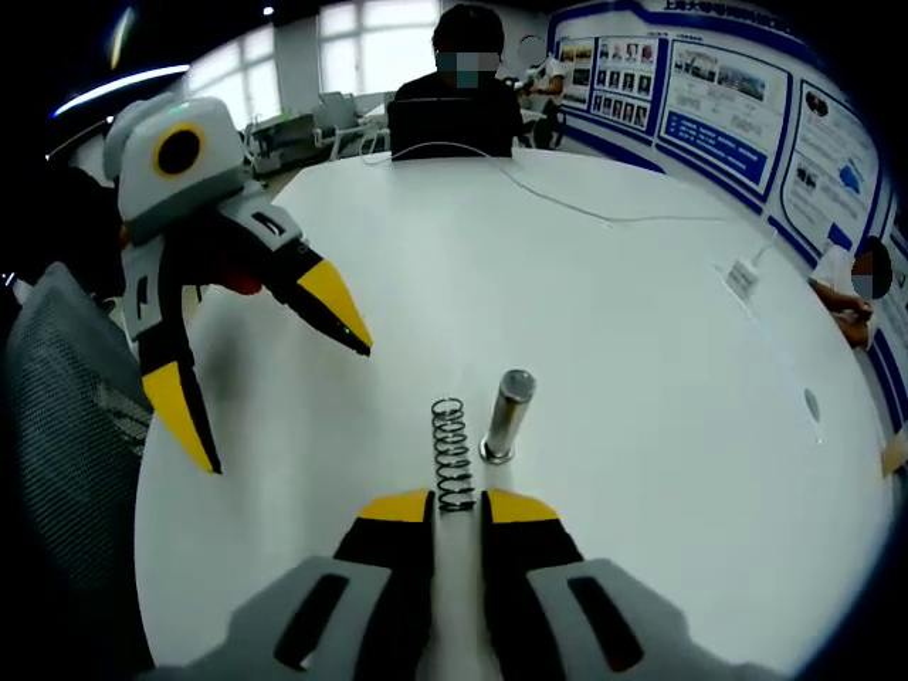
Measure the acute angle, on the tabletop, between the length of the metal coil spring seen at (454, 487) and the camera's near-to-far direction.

around 5°

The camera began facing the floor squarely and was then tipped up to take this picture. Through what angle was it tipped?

around 41°

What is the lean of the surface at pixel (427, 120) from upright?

around 12°

